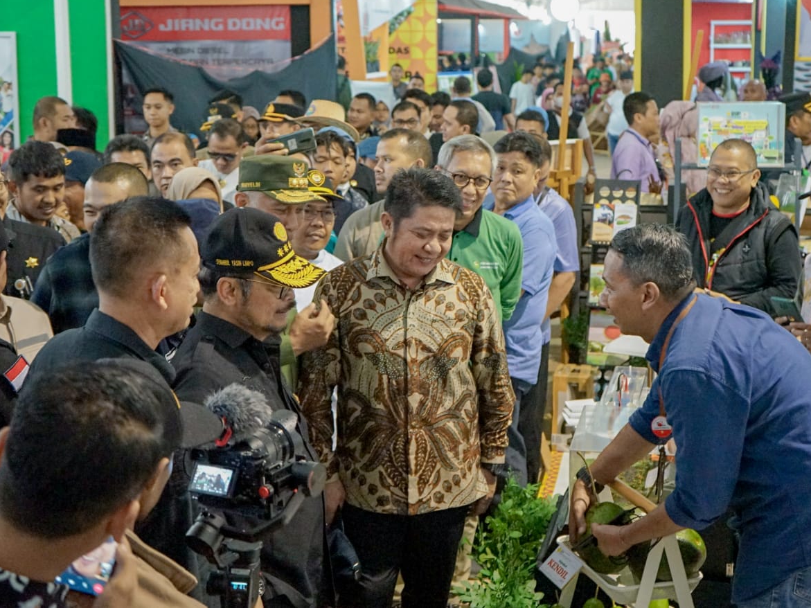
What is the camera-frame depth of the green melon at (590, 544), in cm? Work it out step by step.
Edges: (605, 501), (605, 574)
Physical span parallel to the image plane ≈ 20.2 cm
Span in the image = 574 − 501 = 73 px
Focal length ≈ 1090 px
Depth = focal length × physical span / span in the image = 1090 × 20.2 / 73 = 301.6 cm
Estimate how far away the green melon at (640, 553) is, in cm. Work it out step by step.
Edges: (631, 572), (706, 548)
Physical span parallel to the image plane ≈ 21.8 cm
Span in the image = √((706 − 631)² + (572 − 548)²) = 79 px
Depth = focal length × physical span / span in the image = 1090 × 21.8 / 79 = 300.8 cm
